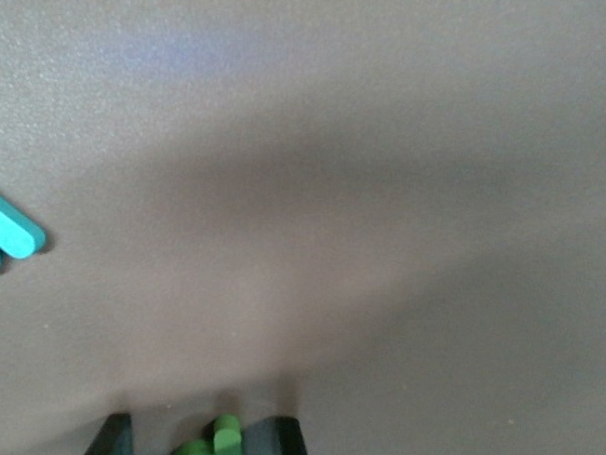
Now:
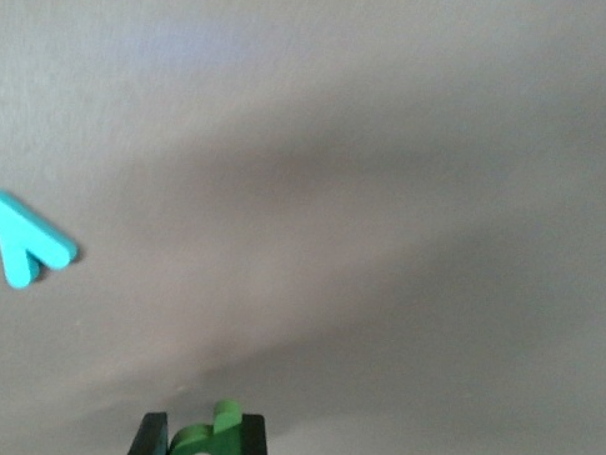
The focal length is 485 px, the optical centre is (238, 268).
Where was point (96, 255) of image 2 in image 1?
[69, 244]
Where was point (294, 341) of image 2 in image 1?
[305, 353]
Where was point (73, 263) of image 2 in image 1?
[40, 252]
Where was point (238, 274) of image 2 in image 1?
[239, 270]
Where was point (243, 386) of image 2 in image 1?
[242, 406]
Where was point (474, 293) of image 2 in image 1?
[522, 300]
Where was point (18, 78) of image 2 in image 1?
out of view
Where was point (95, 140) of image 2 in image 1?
[69, 103]
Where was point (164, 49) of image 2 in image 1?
out of view
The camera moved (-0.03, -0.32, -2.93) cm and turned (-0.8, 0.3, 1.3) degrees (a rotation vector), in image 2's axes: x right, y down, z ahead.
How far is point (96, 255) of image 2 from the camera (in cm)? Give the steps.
In image 1: (69, 244)
Lens distortion: small
With the camera's turn undone = (69, 244) rotated by (0.8, -0.3, -1.3) degrees = (65, 241)
Disparity in x = 65 - 96 = -31 px
Pixels from centre = 65 - 238 = -173 px
Depth = (focal length * move right - pixels from centre * move ahead) / disparity = (485 * (-0.03) - (-173) * (-2.93)) / (-31) = (-14.55 - 506.89) / (-31) = -521.44 / (-31) = 16.8 cm
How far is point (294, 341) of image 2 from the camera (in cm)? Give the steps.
In image 1: (305, 353)
Lens distortion: small
With the camera's turn undone = (305, 353) rotated by (0.8, -0.3, -1.3) degrees = (304, 344)
Disparity in x = 304 - 294 = 10 px
Pixels from centre = 304 - 238 = 66 px
Depth = (focal length * move right - pixels from centre * move ahead) / disparity = (485 * (-0.03) - 66 * (-2.93)) / 10 = (-14.55 - (-193.38)) / 10 = 178.83 / 10 = 17.9 cm
